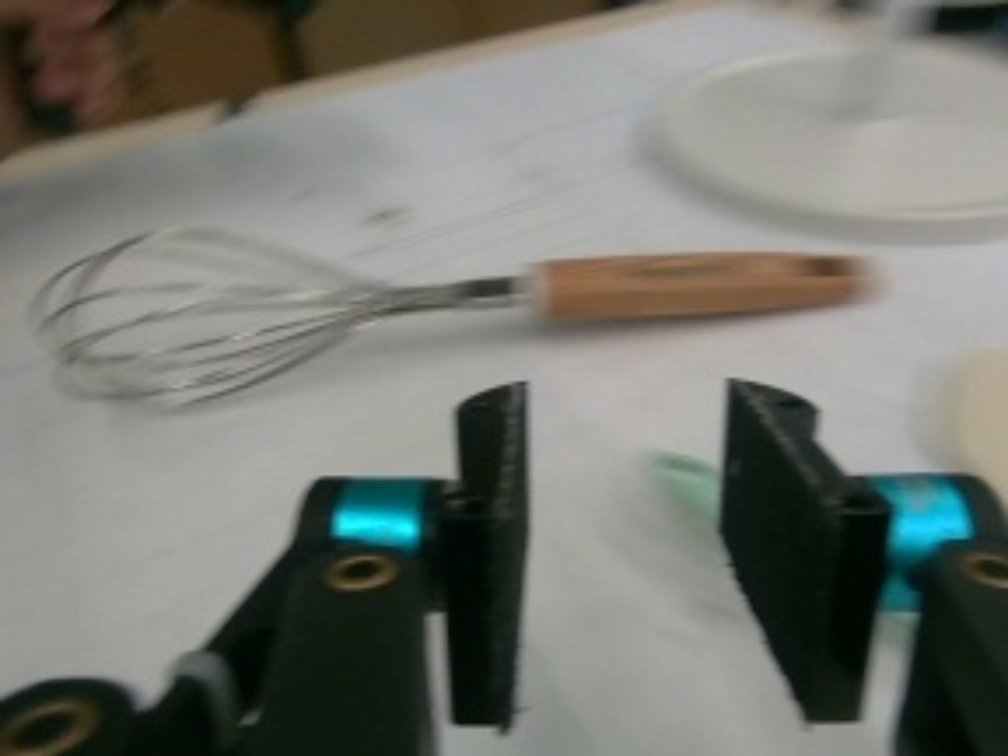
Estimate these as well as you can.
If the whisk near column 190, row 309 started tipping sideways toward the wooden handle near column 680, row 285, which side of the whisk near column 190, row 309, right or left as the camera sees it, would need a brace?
right
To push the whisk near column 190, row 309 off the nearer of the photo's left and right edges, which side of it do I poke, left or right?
right
